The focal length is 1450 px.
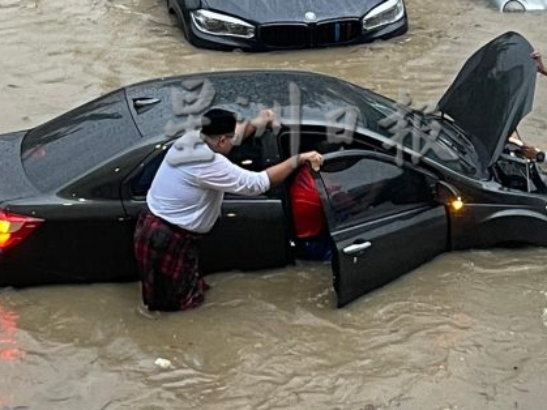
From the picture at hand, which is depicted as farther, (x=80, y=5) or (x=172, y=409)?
(x=80, y=5)

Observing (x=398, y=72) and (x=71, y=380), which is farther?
(x=398, y=72)

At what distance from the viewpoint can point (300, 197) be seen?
28.0ft

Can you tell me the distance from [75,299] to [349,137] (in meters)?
1.85

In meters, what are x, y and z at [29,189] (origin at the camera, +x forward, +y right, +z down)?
(8.40, -1.41, -0.09)

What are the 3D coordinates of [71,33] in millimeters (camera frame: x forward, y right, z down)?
(12982, -1815, -1540)

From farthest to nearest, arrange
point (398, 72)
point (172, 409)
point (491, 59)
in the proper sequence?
point (398, 72) > point (491, 59) > point (172, 409)

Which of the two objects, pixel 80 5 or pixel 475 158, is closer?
pixel 475 158

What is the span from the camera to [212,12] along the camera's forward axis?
12377 millimetres

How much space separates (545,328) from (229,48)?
4912 mm

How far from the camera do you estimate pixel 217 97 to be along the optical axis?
28.5 ft

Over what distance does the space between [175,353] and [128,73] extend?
4.51 meters

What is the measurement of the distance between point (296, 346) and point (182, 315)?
720 millimetres

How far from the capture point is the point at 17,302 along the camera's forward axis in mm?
8462

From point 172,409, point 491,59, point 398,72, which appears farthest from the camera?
point 398,72

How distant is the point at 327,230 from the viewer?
854cm

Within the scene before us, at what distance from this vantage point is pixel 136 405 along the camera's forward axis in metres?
7.64

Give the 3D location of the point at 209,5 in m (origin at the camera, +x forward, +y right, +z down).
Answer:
(12.41, -0.55, -1.71)

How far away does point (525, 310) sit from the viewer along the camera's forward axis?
847 cm

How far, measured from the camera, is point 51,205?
829 centimetres

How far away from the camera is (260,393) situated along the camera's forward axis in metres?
7.77

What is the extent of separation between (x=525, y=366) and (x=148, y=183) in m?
2.37

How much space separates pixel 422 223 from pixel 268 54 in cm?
406
